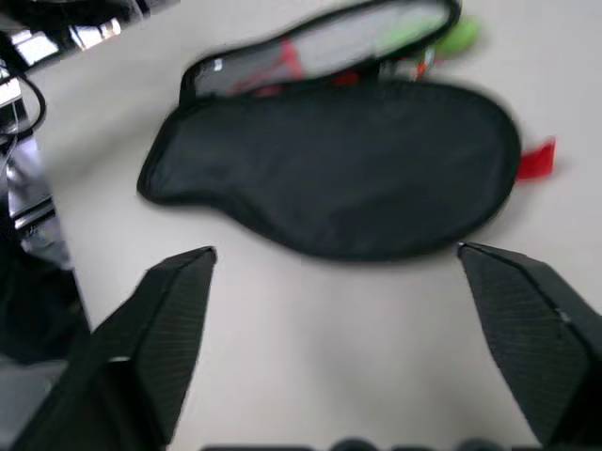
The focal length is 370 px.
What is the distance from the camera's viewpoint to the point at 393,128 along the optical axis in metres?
0.253

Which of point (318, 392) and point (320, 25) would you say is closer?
point (318, 392)

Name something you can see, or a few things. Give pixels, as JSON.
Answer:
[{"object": "case", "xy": [339, 174]}]

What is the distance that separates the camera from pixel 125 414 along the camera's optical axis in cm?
6.0

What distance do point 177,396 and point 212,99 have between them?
30.5 centimetres

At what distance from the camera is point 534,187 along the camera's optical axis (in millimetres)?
207

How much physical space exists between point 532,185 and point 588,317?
171 millimetres

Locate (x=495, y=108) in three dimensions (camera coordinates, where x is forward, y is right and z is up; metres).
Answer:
(0.235, 0.127, 0.075)

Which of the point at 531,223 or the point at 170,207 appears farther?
the point at 170,207

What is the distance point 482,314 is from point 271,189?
6.74 inches

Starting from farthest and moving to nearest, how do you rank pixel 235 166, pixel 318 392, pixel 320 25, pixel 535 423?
1. pixel 320 25
2. pixel 235 166
3. pixel 318 392
4. pixel 535 423

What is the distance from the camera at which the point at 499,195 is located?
0.645 ft

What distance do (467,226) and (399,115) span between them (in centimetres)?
10.5

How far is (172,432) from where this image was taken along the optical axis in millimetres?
71

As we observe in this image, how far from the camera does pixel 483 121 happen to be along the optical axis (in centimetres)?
23.2

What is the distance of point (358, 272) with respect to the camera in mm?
200

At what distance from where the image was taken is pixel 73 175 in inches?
13.01

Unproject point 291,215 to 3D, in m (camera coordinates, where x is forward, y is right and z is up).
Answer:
(0.225, -0.003, 0.006)
